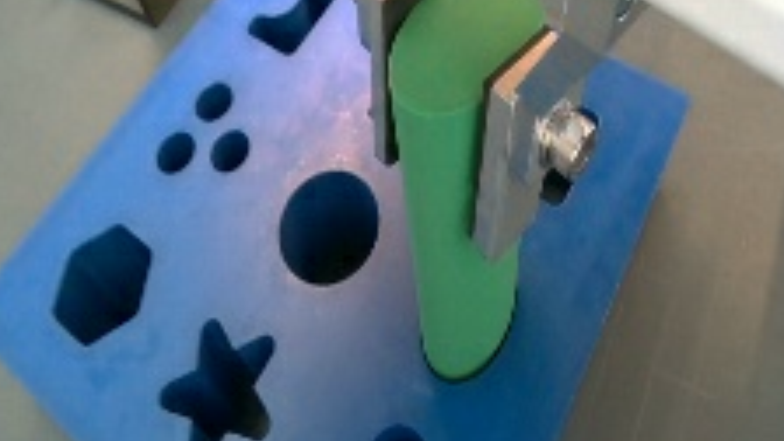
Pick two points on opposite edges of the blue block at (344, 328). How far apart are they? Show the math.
Physical span: about 22.9 cm
Edge pixels: (63, 194), (559, 431)
Apparent span = sqrt((559 - 63)^2 + (431 - 194)^2) = 550 px
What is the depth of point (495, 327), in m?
0.191
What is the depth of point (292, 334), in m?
0.214
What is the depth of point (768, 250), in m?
0.264
